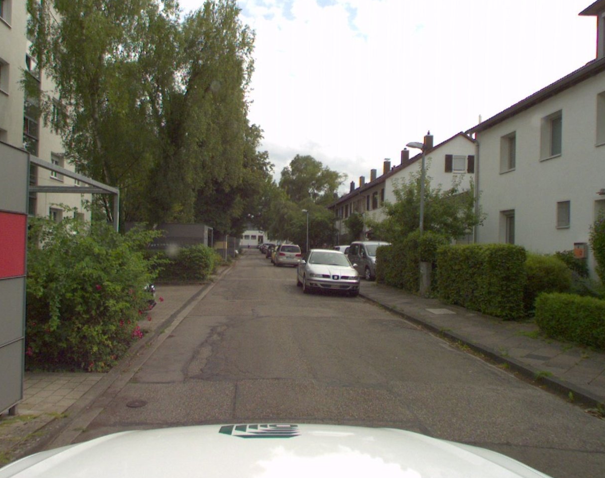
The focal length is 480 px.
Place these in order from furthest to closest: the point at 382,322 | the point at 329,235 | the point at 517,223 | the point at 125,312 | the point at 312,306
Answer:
the point at 329,235
the point at 517,223
the point at 312,306
the point at 382,322
the point at 125,312

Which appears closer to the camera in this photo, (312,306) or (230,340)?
(230,340)

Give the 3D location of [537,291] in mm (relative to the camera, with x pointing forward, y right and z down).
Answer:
(10606, 4785, 1090)

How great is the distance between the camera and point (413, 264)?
15298 millimetres

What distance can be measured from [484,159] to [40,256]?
17125mm

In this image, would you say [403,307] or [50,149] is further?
[50,149]

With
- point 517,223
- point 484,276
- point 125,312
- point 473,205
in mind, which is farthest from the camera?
point 473,205

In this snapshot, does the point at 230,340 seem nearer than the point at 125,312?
No

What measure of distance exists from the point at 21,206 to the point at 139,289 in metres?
2.77

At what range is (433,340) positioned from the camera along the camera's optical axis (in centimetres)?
835

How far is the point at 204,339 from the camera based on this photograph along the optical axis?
770 cm

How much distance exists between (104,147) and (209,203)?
15.9m

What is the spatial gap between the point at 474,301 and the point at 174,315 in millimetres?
6781

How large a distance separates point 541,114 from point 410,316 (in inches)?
351

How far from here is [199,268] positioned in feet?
59.7

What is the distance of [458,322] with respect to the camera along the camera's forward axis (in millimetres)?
9929

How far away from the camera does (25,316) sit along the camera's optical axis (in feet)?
13.4

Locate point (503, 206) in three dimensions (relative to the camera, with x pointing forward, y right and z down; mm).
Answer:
(17974, 6958, -1116)

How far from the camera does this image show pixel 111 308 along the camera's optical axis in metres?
6.22

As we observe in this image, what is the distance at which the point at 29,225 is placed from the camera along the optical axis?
413 centimetres

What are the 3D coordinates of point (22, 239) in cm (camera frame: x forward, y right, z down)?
(400, -248, 0)

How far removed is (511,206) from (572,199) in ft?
10.3

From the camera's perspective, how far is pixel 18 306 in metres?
3.93
